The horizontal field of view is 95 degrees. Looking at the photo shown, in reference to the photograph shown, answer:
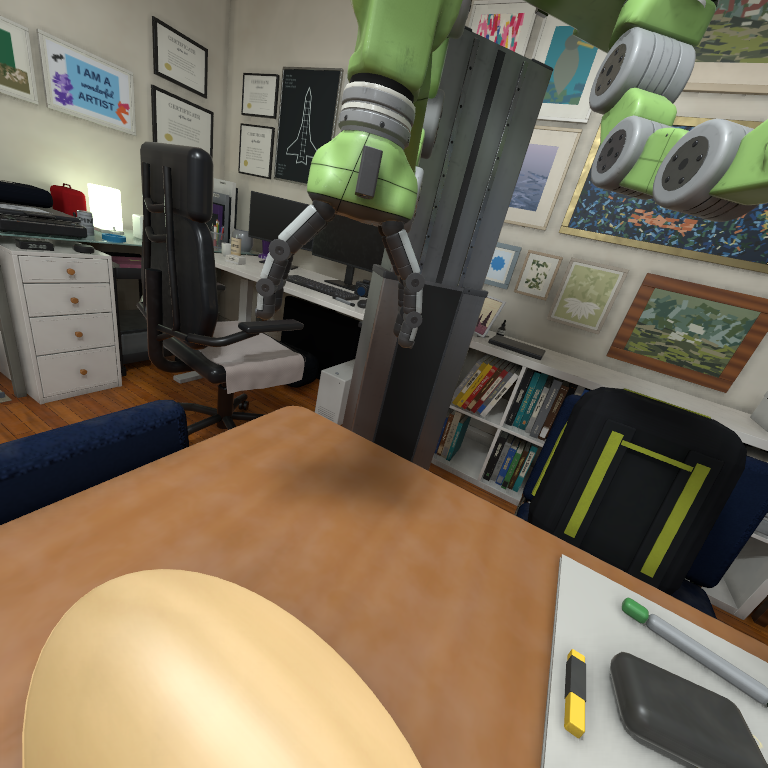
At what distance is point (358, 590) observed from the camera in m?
0.355

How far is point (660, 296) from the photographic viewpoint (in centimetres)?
158.7

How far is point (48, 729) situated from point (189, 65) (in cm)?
316.8

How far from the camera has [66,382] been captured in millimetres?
1717

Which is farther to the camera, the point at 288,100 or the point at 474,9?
the point at 288,100

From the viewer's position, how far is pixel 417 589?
0.371m

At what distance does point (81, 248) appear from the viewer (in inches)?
62.74

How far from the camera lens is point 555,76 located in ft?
5.165

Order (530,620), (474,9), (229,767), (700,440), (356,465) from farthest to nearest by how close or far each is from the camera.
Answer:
1. (474,9)
2. (700,440)
3. (356,465)
4. (530,620)
5. (229,767)

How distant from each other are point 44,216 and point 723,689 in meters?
2.420

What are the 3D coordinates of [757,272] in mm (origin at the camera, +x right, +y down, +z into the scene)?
(1527, -456, 1431)

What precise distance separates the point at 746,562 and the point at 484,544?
1795mm

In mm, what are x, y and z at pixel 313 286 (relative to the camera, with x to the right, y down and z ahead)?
(-368, -509, 1826)

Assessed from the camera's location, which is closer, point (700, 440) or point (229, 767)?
point (229, 767)

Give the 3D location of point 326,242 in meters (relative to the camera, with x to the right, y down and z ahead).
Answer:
(-0.348, -0.857, 2.119)

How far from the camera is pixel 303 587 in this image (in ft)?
1.133

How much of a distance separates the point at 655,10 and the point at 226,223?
2.648m

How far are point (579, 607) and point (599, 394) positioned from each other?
503 millimetres

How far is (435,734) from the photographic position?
0.264m

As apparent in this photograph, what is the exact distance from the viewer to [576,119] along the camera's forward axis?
5.160 feet

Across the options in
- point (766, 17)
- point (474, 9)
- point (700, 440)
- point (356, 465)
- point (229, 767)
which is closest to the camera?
point (229, 767)

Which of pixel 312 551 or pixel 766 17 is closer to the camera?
pixel 312 551

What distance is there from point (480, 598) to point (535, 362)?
1.331 m
